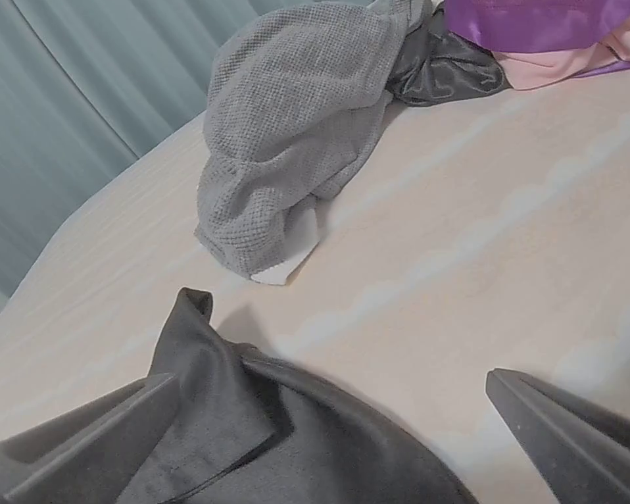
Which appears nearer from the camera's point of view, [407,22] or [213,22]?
[407,22]

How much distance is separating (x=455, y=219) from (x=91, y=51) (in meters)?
1.558

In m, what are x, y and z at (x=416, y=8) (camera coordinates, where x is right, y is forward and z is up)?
(0.093, 0.255, 0.218)

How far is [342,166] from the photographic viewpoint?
246 millimetres

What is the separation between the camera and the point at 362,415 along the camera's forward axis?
109 mm

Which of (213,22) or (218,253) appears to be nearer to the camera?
(218,253)

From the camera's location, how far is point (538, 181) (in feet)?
0.487

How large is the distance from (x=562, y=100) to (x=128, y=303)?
39.3 centimetres

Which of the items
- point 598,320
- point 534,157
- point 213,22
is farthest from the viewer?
point 213,22

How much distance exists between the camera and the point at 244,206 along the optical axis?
0.635 ft

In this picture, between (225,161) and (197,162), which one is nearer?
(225,161)

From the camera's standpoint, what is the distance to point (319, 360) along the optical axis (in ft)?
0.508

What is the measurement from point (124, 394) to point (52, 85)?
1.694 meters

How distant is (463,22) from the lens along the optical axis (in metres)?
0.210

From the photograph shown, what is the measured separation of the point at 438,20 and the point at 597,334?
270 mm

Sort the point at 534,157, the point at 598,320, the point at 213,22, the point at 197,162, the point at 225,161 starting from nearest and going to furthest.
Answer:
the point at 598,320 < the point at 534,157 < the point at 225,161 < the point at 197,162 < the point at 213,22

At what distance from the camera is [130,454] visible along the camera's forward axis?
7.1cm

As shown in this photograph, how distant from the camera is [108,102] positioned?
1.230m

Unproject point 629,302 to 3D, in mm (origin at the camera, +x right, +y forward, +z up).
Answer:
(109, 93, -21)

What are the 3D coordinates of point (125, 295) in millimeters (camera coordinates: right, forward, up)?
(-195, 329, -48)

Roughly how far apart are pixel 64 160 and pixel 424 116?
173.1 centimetres

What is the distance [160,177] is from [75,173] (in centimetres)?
118.0

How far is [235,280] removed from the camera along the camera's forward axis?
0.772 ft
